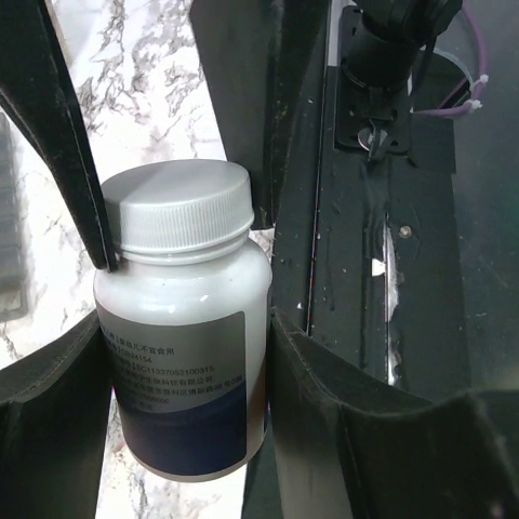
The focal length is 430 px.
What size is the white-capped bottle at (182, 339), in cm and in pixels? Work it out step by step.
True size ≈ 9.3 cm
Opposite edges: (182, 160), (182, 480)
Apparent size = 480 - 160 = 320 px
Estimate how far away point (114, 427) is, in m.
0.306
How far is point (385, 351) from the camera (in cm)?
32.9
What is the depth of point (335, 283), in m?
0.354
